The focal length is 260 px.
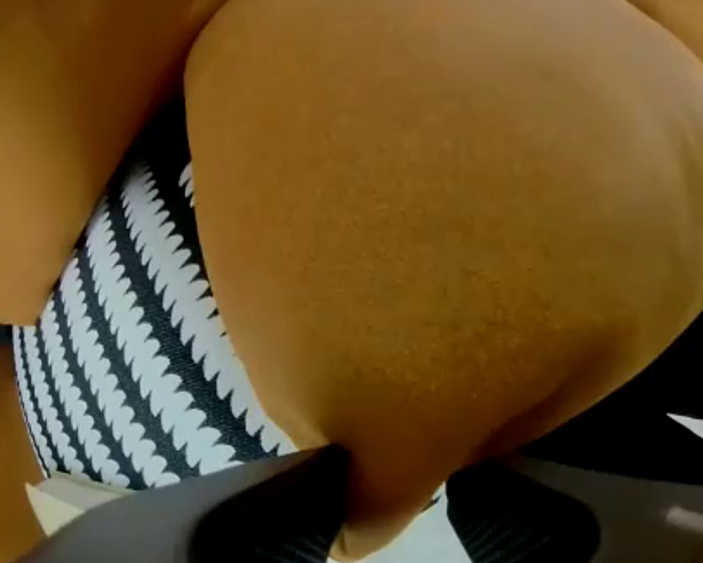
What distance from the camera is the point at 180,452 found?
16.9cm

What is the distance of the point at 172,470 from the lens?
16.7cm

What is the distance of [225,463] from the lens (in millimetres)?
166

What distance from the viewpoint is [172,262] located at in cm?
19.8

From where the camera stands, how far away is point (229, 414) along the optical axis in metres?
0.173

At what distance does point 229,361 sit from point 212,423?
2.03 inches

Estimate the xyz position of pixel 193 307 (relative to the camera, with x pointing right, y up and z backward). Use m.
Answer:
(-0.122, -0.017, -0.190)

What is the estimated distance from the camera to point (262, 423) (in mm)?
170

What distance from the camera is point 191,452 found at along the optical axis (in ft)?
0.556

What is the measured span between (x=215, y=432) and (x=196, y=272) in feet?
0.400

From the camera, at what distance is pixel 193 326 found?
187 millimetres

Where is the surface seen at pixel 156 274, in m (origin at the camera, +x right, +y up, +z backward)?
(-0.161, 0.010, -0.198)

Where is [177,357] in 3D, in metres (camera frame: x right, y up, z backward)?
(-0.137, -0.054, -0.183)

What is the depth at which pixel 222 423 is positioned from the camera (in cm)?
17.2
